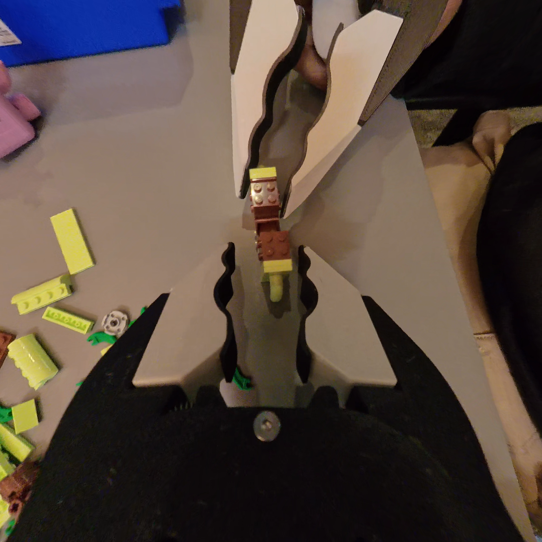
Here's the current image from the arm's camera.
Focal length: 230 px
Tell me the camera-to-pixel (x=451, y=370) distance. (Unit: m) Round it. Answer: 0.16
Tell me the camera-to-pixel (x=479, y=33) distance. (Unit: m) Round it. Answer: 0.17
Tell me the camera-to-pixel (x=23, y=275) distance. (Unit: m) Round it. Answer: 0.16
